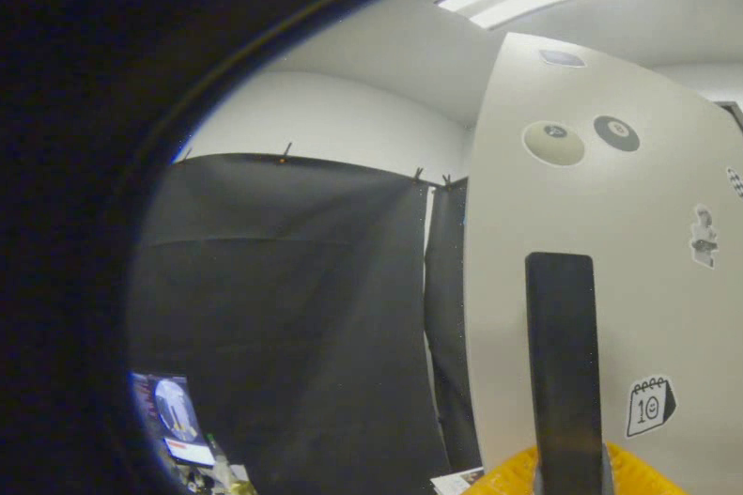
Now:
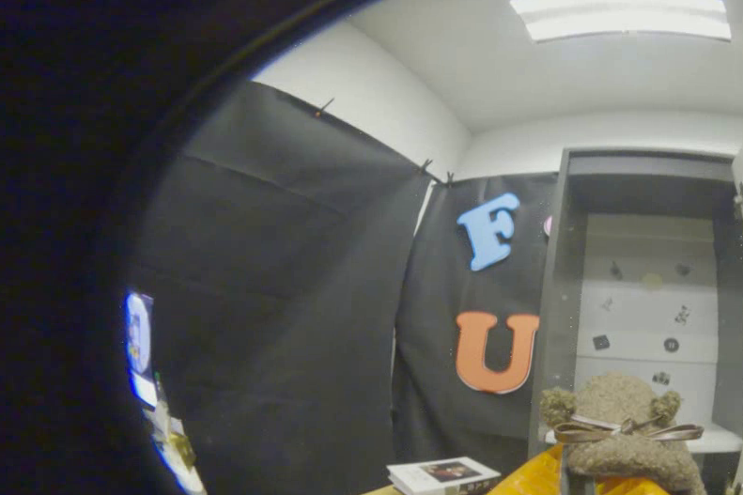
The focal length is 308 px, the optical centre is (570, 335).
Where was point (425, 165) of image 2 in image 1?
[417, 175]
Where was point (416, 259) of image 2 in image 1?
[431, 270]
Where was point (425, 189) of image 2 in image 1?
[424, 197]
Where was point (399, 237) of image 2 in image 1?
[410, 252]
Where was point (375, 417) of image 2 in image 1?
[423, 421]
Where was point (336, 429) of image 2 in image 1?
[389, 438]
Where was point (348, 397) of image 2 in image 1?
[394, 408]
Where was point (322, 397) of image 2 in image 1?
[371, 413]
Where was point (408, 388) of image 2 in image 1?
[449, 391]
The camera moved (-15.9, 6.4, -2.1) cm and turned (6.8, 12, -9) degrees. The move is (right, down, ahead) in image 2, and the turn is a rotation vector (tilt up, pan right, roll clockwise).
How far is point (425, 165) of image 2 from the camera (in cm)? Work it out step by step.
In image 1: (417, 175)
Lens distortion: too large to triangulate
Depth ≈ 109.1 cm
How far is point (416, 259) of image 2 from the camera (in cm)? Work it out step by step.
In image 1: (431, 270)
Lens distortion: too large to triangulate
Depth ≈ 109.1 cm
